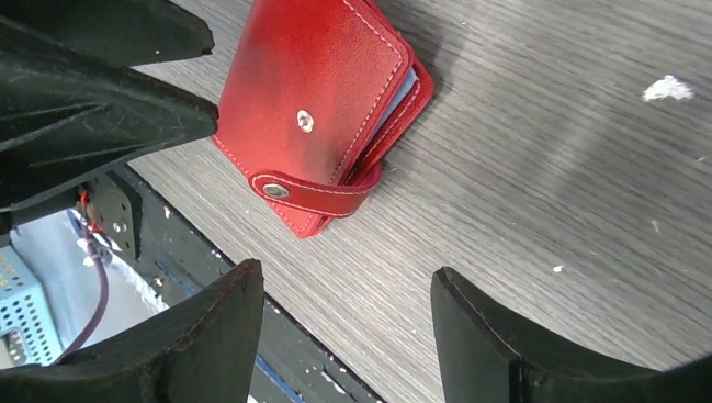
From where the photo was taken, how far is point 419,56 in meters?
0.163

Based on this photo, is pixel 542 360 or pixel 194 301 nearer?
pixel 542 360

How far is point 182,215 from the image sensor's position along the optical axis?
327mm

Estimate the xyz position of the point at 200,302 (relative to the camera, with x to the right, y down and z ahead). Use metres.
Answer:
(-0.035, 0.023, 0.106)

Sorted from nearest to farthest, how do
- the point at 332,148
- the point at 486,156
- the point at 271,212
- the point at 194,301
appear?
1. the point at 194,301
2. the point at 486,156
3. the point at 332,148
4. the point at 271,212

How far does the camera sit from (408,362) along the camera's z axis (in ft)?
0.731

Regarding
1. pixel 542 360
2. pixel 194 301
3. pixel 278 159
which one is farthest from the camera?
pixel 278 159

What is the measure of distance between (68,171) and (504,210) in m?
0.150

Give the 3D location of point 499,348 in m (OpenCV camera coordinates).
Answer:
(0.025, 0.025, 0.080)

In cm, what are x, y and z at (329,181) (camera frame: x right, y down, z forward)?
(-1.0, -0.8, 18.8)

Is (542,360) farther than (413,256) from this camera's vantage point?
No

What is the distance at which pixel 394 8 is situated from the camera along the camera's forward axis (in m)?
0.163

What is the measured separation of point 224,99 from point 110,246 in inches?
10.88

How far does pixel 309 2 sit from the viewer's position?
16.5 cm

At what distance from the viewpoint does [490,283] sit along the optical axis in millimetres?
176

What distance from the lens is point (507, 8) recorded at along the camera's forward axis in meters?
0.139

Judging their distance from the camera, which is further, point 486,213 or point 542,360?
point 486,213

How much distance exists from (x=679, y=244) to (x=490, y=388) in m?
0.084

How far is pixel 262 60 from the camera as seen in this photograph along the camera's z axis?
0.192 metres

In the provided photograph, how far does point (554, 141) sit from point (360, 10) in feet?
0.238

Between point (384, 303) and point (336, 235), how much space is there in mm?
39

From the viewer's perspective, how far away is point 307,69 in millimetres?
176

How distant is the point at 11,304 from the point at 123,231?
1.371 ft
